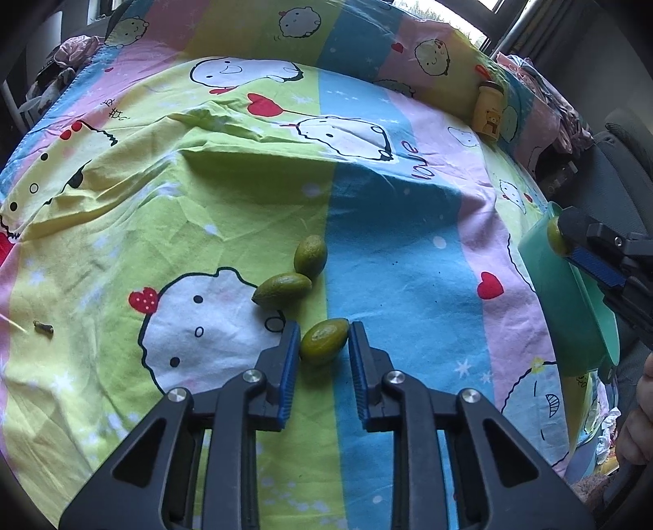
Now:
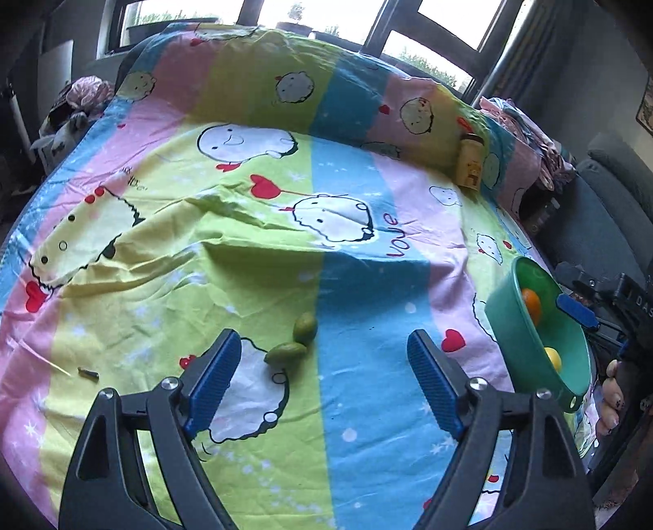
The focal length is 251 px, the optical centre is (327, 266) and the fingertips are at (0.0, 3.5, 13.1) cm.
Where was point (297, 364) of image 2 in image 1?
[298, 306]
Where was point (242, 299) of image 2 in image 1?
[227, 217]
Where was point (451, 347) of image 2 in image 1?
[489, 294]
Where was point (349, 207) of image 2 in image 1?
[363, 128]
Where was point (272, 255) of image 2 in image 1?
[270, 163]
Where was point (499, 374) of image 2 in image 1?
[540, 331]
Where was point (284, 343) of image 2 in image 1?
[281, 274]
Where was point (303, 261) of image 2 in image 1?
[309, 173]
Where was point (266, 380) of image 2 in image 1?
[257, 327]
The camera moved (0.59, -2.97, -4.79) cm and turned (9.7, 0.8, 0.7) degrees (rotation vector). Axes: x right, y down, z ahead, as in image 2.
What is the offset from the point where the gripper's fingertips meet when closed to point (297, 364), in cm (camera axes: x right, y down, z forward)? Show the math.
Same point in image 1: (298, 306)
Lens distortion: too large to triangulate
Depth ≈ 17.8 cm
Right of the camera ≈ -2.3 cm
Down from the camera ≈ 7.4 cm
From the fingertips = (right, down, depth) - fingertips = (-2.3, 7.4, 17.8) - (0.0, 3.5, 13.1) = (-2.3, 3.9, 4.7) cm
Between the fingers? no
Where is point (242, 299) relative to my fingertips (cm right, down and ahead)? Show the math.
Same point in image 1: (227, 217)
Lens distortion: too large to triangulate
Depth ≈ 18.6 cm
Right of the camera ≈ -6.6 cm
Down from the camera ≈ 2.5 cm
From the fingertips = (right, down, depth) - fingertips = (-6.6, 2.5, 18.6) - (0.0, 3.5, 13.1) = (-6.6, -1.0, 5.5) cm
Between the fingers? no
